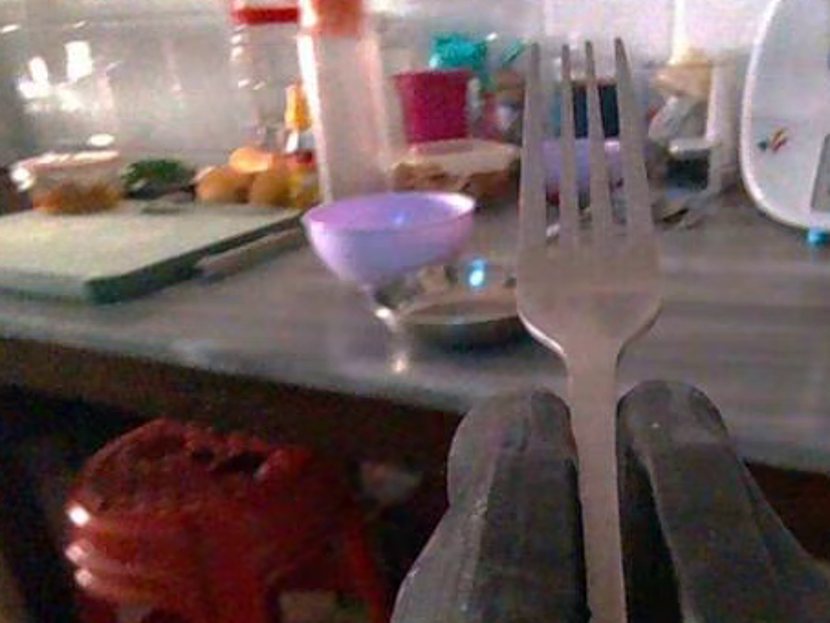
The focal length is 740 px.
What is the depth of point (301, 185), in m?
0.85
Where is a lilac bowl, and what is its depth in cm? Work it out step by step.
Position in the image: (374, 237)
Opposite edges: (318, 252), (471, 214)
Size in pixels = √((471 − 318)² + (252 − 214)²) = 158 px
Actual size ≈ 12.1 cm
Depth = focal length × actual size ÷ size in pixels = 740 × 12.1 ÷ 158 = 56.7 cm
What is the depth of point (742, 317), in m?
0.51
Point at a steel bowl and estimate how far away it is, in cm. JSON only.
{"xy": [477, 301], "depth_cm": 54.1}
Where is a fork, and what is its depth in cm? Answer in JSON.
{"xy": [587, 286], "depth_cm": 11.6}
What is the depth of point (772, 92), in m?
0.72
